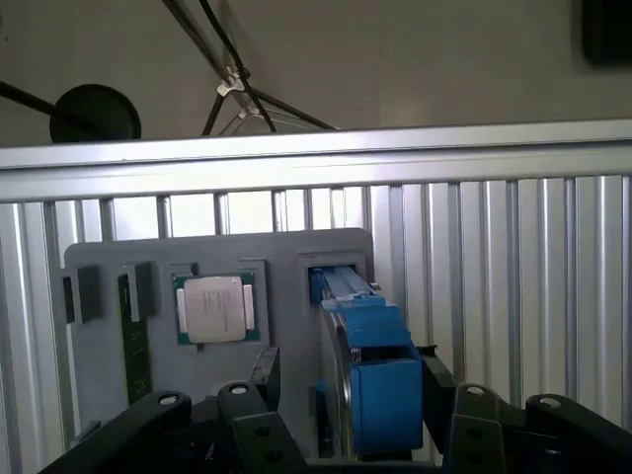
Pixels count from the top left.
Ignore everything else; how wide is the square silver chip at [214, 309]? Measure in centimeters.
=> I'd estimate 3.8 cm.
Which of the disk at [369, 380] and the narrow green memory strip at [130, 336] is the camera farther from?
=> It's the narrow green memory strip.
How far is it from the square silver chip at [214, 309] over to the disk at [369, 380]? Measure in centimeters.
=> Around 16.0 cm, point to point.
